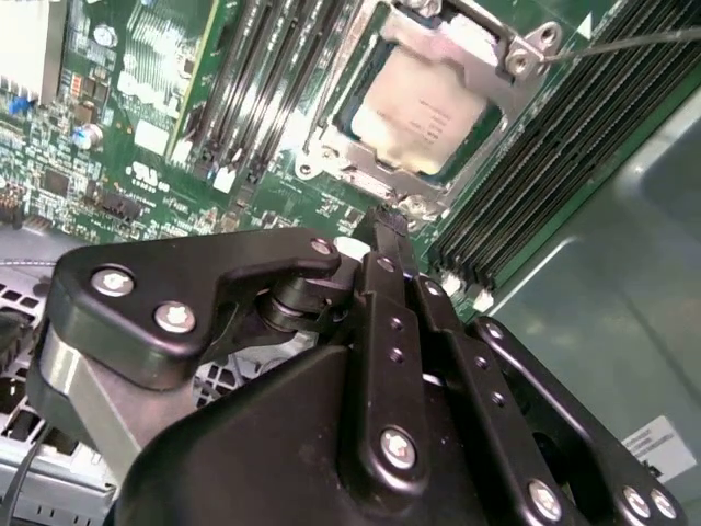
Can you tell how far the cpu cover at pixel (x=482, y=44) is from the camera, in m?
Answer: 0.151
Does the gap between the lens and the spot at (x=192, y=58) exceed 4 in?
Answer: Yes
